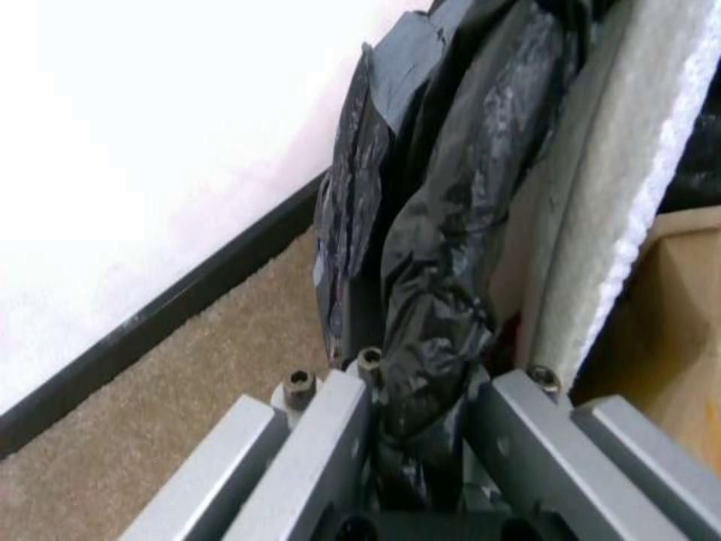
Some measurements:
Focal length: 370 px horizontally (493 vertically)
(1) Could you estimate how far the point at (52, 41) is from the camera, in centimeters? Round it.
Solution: That's 19 centimeters.
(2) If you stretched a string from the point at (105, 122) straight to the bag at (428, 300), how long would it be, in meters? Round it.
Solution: Best guess: 0.24 meters.
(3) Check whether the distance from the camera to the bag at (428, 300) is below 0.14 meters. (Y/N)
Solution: Y
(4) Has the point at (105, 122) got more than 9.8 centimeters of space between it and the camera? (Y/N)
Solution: Y
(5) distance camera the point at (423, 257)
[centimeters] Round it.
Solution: The point at (423, 257) sits about 8 centimeters away.
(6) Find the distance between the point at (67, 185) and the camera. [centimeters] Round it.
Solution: 24 centimeters from the camera.
